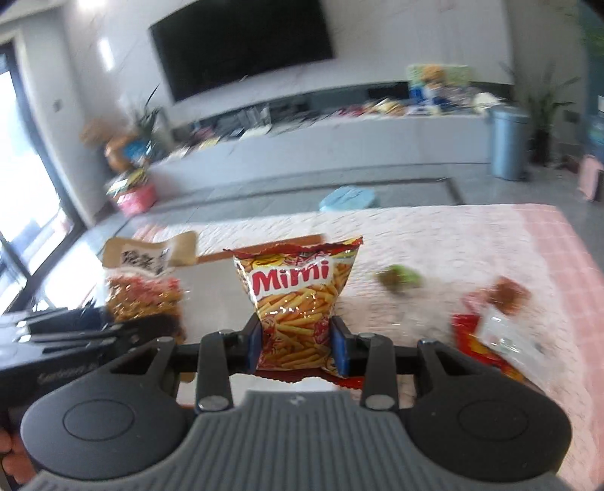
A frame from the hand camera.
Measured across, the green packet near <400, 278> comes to 4.0cm.
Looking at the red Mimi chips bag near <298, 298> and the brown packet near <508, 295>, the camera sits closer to the red Mimi chips bag.
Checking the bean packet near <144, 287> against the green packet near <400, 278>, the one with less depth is the bean packet.
